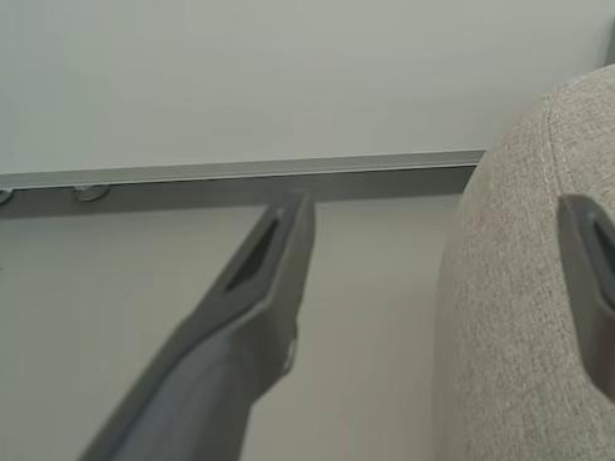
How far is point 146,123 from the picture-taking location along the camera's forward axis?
0.595m

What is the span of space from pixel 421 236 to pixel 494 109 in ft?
0.496

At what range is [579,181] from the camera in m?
0.209

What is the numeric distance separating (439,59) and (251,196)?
27.9 centimetres

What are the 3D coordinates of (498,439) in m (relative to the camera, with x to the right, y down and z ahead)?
(0.062, 0.067, 0.198)

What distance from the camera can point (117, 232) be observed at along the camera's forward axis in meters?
0.690

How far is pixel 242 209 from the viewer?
0.690m

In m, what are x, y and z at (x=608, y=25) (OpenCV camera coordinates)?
(0.260, -0.177, 0.484)

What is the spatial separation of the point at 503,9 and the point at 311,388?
35.6 centimetres

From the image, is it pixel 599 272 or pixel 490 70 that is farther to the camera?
pixel 490 70

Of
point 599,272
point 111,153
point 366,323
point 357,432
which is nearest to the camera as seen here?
point 599,272

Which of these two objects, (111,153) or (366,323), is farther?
(111,153)

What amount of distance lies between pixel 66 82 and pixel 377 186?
32.2cm

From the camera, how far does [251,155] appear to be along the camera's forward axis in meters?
0.617

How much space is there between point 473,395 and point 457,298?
4.8 centimetres

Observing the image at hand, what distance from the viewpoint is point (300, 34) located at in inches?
20.27

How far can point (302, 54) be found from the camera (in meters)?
0.529

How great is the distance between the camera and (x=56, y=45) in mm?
541

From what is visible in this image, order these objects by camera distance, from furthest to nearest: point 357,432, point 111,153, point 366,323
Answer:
point 111,153
point 366,323
point 357,432

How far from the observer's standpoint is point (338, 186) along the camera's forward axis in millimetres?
692

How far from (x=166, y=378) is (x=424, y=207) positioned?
59.1 cm

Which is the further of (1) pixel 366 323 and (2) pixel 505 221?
(1) pixel 366 323

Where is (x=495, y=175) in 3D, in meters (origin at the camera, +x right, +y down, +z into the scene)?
(0.082, -0.024, 0.258)
